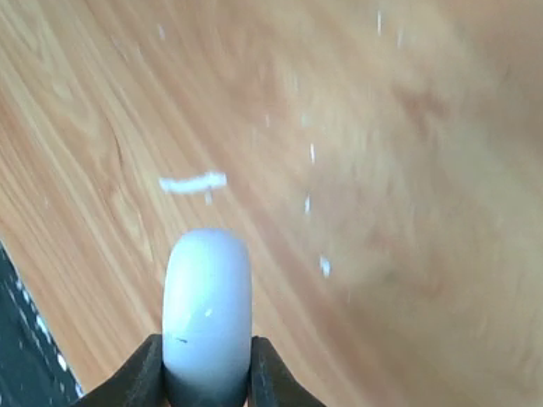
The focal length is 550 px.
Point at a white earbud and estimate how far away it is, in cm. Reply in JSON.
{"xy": [207, 270], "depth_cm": 12.3}
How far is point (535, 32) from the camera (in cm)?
18.7
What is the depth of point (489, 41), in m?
0.19
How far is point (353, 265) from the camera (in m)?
0.21
